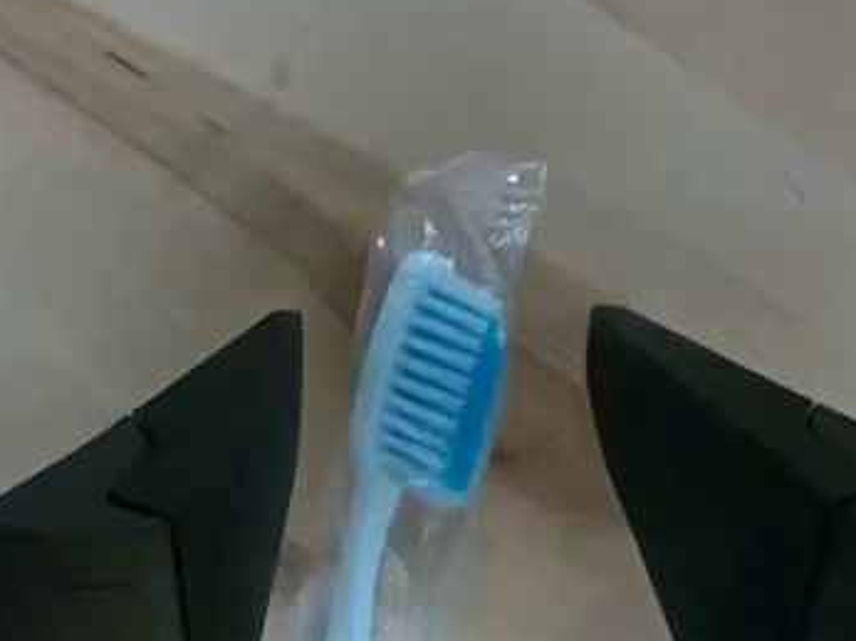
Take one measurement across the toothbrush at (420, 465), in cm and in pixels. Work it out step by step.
Physical size ≈ 1.8 cm
Edges: (352, 453), (479, 476)
Size in the image = √((479 - 352)² + (476 - 453)²) = 129 px
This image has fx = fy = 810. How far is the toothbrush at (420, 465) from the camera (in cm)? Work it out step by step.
Depth = focal length × physical size / size in the image = 810 × 1.8 / 129 = 11.3 cm
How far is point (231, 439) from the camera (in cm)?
7.1
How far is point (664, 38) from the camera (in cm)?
11.0
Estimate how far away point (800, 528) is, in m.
0.063
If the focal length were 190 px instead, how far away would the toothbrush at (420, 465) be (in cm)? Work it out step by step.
Depth = focal length × physical size / size in the image = 190 × 1.8 / 129 = 2.7 cm
